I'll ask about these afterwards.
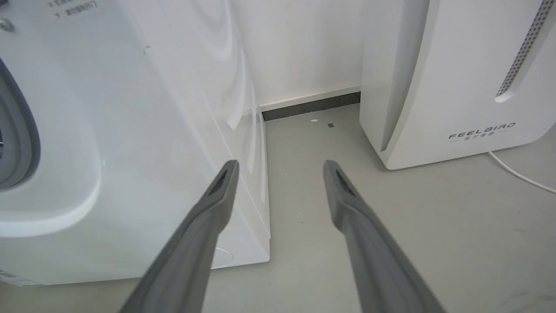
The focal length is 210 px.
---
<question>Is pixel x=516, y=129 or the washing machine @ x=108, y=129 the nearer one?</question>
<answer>The washing machine @ x=108, y=129.</answer>
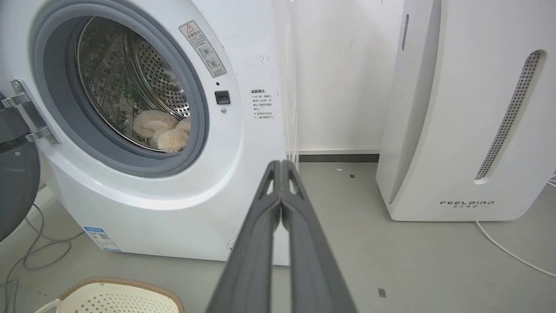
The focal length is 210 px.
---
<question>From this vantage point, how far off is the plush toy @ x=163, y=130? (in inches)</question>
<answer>22.4 inches.</answer>
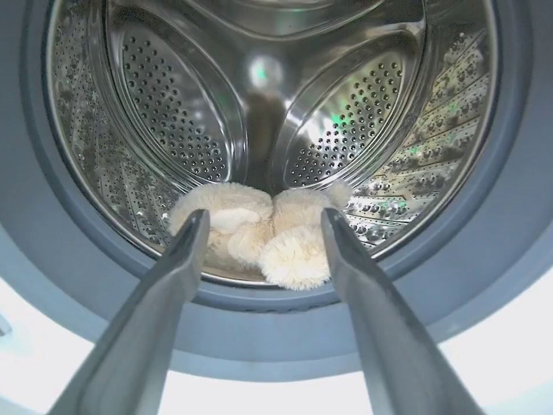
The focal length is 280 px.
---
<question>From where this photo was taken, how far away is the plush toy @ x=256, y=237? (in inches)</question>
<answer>12.3 inches.</answer>
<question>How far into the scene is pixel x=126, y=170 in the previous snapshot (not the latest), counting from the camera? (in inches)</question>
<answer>18.5 inches.</answer>
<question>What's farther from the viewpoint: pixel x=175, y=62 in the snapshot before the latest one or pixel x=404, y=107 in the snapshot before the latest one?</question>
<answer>Pixel x=404, y=107 in the snapshot before the latest one.</answer>
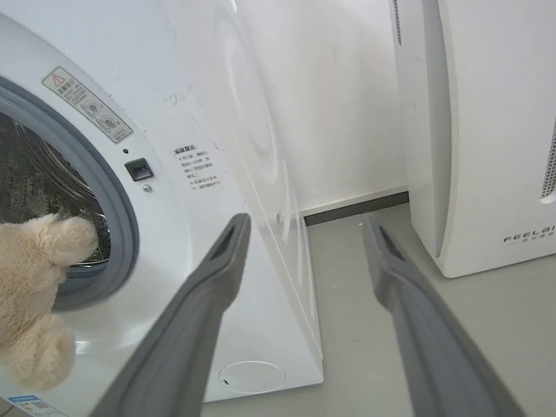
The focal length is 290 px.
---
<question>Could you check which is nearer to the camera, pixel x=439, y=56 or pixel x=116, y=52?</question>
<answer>Pixel x=116, y=52.</answer>
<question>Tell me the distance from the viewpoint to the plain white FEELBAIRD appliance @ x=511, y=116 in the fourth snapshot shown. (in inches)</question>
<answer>15.5 inches.</answer>
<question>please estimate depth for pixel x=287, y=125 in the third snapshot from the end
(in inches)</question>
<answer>15.7 inches.</answer>
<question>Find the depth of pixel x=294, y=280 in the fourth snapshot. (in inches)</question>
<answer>18.1 inches.</answer>
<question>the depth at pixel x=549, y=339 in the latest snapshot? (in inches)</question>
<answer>17.7 inches.</answer>
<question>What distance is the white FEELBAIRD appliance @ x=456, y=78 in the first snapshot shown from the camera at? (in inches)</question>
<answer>13.4 inches.</answer>
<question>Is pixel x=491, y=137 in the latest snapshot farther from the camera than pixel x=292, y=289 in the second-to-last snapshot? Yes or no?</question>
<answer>Yes.</answer>
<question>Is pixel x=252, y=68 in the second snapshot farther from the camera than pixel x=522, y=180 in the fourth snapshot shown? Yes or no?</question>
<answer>No.</answer>
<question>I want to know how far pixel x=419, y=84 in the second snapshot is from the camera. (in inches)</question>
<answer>18.4 inches.</answer>
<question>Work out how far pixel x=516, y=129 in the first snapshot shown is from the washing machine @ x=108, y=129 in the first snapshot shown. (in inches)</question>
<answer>28.1 inches.</answer>
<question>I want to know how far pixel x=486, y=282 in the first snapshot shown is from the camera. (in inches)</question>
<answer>13.1 inches.</answer>
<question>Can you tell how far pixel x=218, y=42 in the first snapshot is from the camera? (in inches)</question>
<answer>13.2 inches.</answer>
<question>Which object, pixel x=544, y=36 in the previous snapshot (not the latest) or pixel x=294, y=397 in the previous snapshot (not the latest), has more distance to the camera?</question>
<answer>Pixel x=294, y=397 in the previous snapshot (not the latest).</answer>
